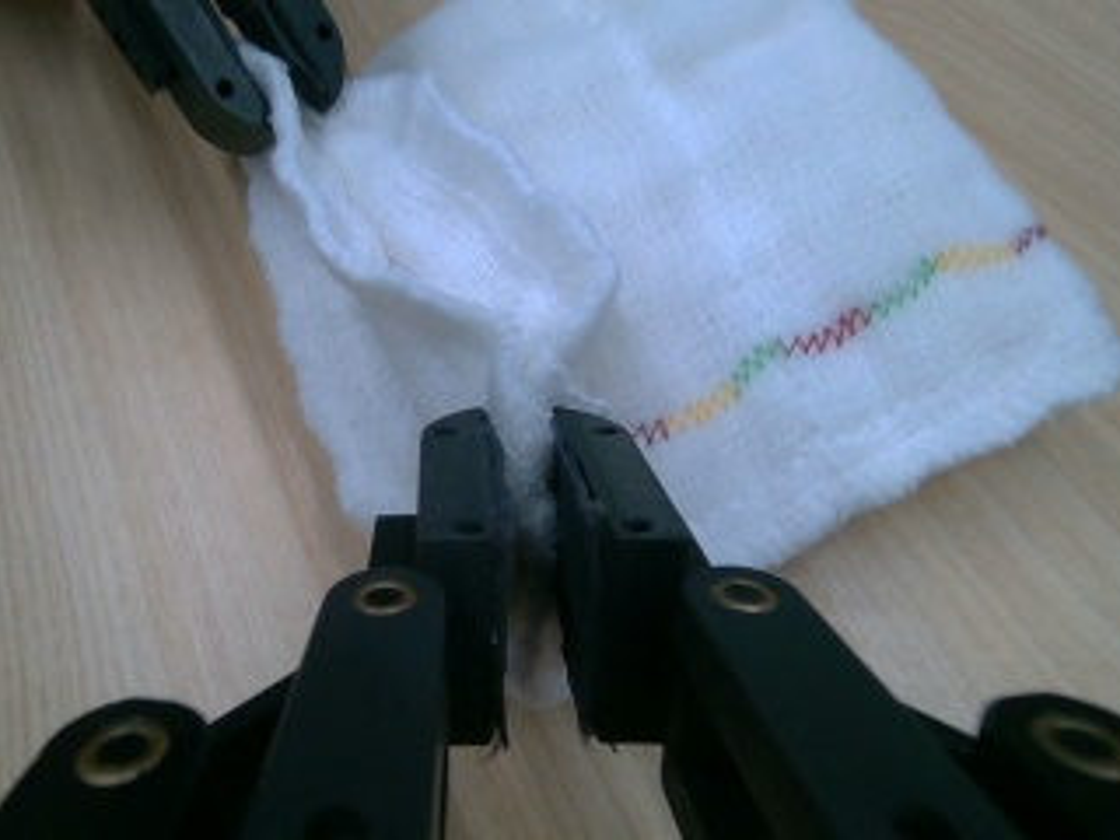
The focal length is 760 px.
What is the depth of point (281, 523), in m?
0.13
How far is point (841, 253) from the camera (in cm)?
13.1
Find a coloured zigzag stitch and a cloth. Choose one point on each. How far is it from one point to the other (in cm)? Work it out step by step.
Coloured zigzag stitch: at (838, 330), depth: about 13.0 cm
Cloth: at (768, 194), depth: about 11.7 cm
Difference in the image plane: about 2.6 cm
Depth difference = 13.0 - 11.7 = 1.3 cm
Straight-line distance = sqrt(difference in the image plane^2 + depth difference^2) = sqrt(2.6^2 + 1.3^2) = 2.9 cm
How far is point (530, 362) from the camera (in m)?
0.10
